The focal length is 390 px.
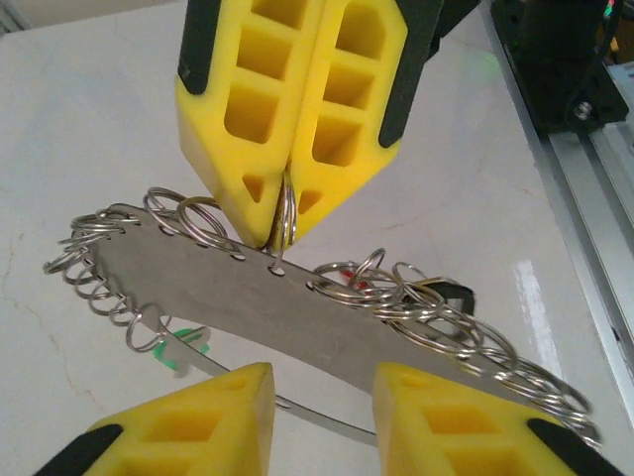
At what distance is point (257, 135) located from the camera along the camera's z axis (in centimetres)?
9.3

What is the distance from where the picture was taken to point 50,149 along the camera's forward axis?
44.3 cm

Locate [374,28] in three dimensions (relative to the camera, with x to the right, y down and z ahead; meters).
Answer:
(0.013, -0.046, 0.086)

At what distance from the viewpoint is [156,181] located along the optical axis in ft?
1.256

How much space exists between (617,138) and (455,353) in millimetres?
318

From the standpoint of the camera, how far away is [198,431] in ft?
0.235

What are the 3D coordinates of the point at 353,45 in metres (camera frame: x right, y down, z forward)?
(0.008, -0.045, 0.092)

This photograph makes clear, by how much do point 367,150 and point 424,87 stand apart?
13.18 inches

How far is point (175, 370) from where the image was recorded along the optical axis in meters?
0.274

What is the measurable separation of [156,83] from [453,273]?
0.414 m

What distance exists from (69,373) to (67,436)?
45 mm

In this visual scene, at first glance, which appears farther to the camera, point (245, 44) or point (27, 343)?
point (27, 343)

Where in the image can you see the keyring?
(351, 296)

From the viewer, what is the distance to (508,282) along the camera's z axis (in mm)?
269

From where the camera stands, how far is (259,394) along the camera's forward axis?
0.076 metres

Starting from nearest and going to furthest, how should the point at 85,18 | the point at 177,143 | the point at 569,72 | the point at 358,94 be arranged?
the point at 358,94 → the point at 569,72 → the point at 177,143 → the point at 85,18

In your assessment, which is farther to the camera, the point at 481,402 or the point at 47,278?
the point at 47,278

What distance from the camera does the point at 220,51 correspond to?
76 millimetres
